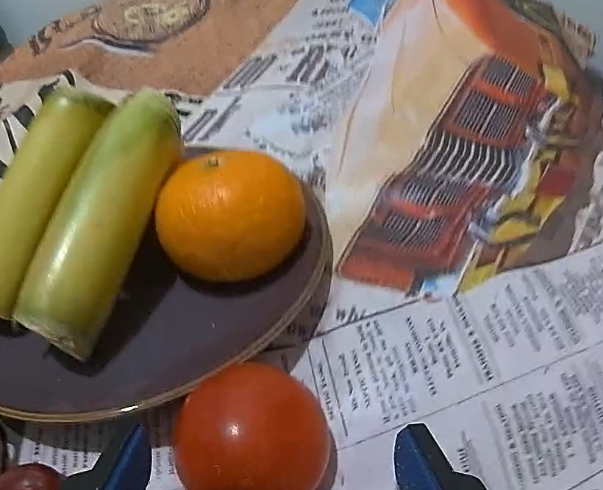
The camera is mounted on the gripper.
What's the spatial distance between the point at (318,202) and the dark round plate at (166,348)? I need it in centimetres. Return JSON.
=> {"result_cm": 9.7}
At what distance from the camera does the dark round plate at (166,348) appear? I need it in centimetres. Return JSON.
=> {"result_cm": 16.5}
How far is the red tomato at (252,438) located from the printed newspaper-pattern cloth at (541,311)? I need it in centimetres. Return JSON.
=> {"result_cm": 12.9}
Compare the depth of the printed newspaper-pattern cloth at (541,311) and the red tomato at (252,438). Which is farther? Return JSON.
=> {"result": "printed newspaper-pattern cloth"}
